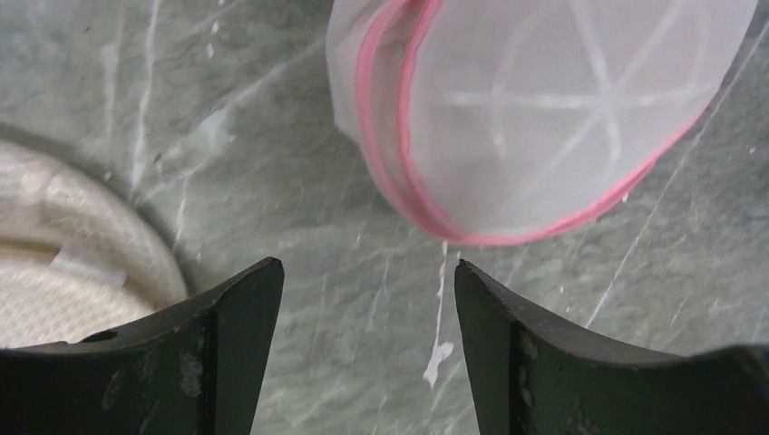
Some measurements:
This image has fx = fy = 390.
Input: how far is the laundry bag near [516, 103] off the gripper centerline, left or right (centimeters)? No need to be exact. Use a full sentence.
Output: The side-to-side move that centers the gripper on the laundry bag near [516, 103] is 6 cm to the right.
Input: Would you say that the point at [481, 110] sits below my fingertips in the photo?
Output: No.
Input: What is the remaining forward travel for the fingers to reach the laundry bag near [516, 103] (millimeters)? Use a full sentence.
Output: To be level with the laundry bag near [516, 103], the gripper must still advance 48 mm.
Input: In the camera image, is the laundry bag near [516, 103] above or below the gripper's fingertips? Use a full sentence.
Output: In the camera image, the laundry bag near [516, 103] is above the gripper's fingertips.
